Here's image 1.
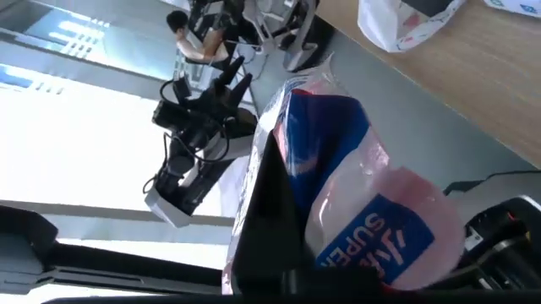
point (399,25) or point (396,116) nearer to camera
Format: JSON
{"answer": "point (399,25)"}
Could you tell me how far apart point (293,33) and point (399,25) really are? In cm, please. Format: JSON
{"answer_cm": 179.0}
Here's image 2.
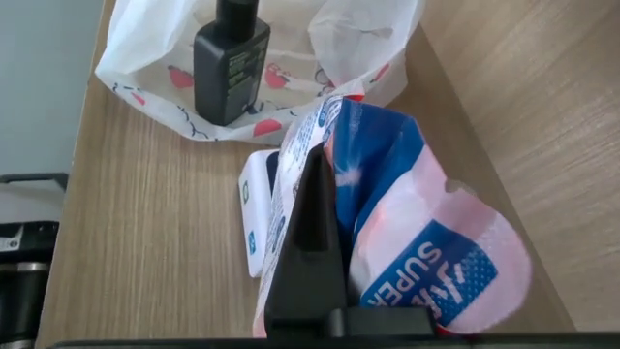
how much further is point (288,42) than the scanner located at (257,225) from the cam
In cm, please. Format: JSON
{"answer_cm": 18.1}
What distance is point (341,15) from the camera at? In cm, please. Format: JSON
{"answer_cm": 40.5}
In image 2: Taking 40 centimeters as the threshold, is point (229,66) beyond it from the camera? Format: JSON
{"answer": false}
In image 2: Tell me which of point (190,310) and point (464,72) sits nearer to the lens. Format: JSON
{"answer": "point (190,310)"}
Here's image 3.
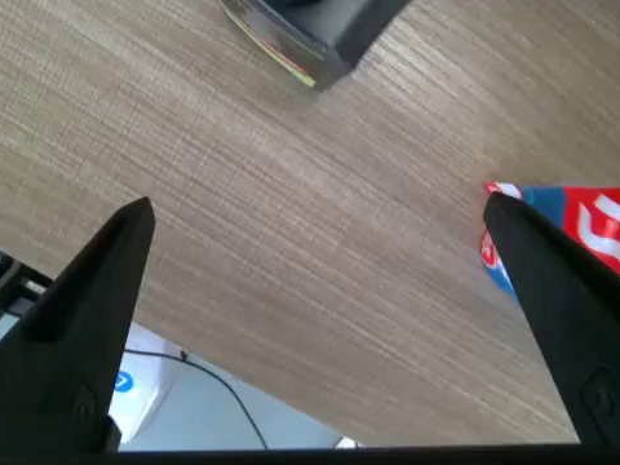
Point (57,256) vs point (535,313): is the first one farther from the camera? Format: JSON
{"answer": true}
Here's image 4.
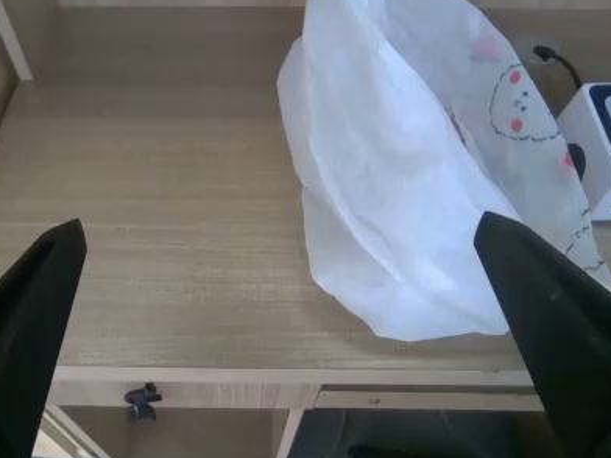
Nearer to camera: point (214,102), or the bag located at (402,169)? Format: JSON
{"answer": "bag located at (402,169)"}
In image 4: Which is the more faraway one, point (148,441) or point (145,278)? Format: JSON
{"answer": "point (148,441)"}
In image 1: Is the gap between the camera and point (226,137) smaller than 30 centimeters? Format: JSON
{"answer": false}
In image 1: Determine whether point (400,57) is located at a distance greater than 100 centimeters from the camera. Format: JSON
{"answer": false}
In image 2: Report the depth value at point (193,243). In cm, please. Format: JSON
{"answer_cm": 25.9}
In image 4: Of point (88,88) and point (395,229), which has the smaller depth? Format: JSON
{"answer": "point (395,229)"}
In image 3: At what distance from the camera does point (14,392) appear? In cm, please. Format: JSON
{"answer_cm": 6.2}
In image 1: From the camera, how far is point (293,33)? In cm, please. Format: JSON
{"answer_cm": 212.7}
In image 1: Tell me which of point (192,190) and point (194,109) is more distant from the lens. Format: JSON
{"answer": "point (192,190)"}
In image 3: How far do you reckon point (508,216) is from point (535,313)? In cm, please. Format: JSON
{"answer_cm": 2.5}
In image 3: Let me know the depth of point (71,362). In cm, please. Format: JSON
{"answer_cm": 7.1}
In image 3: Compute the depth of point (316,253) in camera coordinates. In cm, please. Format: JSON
{"answer_cm": 22.8}
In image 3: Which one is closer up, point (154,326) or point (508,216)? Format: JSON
{"answer": "point (508,216)"}
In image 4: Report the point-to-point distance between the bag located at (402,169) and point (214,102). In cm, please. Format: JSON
{"answer_cm": 25.0}
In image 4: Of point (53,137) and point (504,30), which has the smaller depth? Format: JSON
{"answer": "point (53,137)"}
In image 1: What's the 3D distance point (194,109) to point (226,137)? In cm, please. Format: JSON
{"answer_cm": 8.9}
